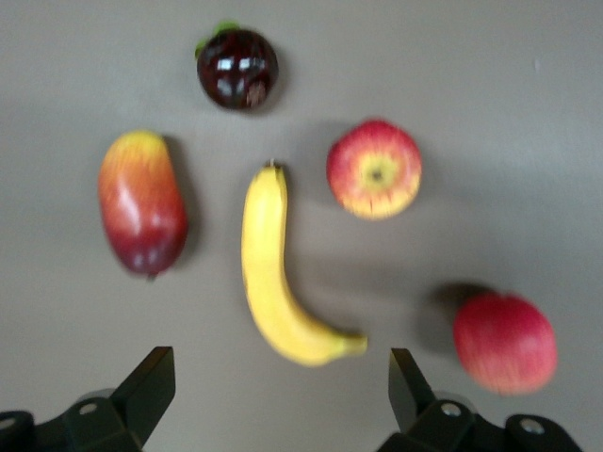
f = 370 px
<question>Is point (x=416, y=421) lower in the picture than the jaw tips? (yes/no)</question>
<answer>yes</answer>
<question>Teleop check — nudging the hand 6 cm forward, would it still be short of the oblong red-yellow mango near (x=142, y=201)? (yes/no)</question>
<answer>yes</answer>
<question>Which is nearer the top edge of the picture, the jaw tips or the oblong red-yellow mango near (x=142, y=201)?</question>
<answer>the oblong red-yellow mango near (x=142, y=201)</answer>
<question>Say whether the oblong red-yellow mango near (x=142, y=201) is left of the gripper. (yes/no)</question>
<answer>yes</answer>
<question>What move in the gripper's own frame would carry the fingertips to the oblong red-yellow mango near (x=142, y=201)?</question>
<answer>left 11.6 cm, up 7.3 cm, forward 12.5 cm</answer>
